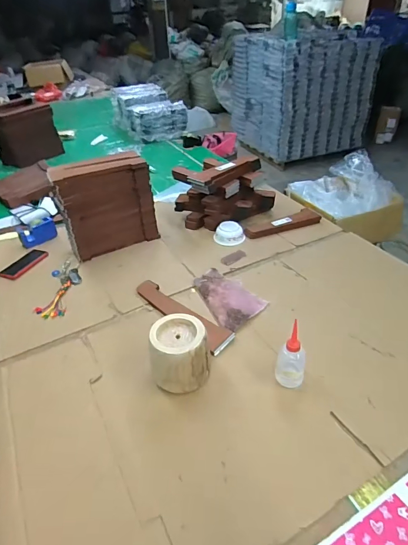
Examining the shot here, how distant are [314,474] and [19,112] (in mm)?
2211

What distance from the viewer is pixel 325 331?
93.9 cm

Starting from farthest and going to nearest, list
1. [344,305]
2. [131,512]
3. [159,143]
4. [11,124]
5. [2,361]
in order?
[159,143]
[11,124]
[344,305]
[2,361]
[131,512]

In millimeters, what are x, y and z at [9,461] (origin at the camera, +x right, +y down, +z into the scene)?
(-379, 367, 706)

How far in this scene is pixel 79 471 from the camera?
26.80 inches

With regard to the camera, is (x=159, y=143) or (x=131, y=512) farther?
(x=159, y=143)

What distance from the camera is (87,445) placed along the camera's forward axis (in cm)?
72.3

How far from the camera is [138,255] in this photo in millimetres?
1274

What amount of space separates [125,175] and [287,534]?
1.043 meters

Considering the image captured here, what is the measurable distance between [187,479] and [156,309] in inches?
19.03

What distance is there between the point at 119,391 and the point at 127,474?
0.185 meters

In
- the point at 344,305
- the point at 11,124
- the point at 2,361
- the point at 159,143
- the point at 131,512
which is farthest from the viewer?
the point at 159,143

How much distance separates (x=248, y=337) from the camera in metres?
0.940

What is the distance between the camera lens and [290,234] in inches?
53.22

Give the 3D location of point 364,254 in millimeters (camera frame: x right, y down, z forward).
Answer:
(550, -61, 1241)

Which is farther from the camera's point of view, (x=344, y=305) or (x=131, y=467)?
(x=344, y=305)

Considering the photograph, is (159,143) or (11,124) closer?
(11,124)

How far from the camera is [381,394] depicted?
0.795m

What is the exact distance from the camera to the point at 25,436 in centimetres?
74.5

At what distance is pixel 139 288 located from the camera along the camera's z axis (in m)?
1.116

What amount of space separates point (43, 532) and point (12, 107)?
7.359 ft

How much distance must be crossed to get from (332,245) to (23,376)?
3.456 ft

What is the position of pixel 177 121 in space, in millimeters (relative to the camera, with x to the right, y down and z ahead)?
(-168, -969, 2329)
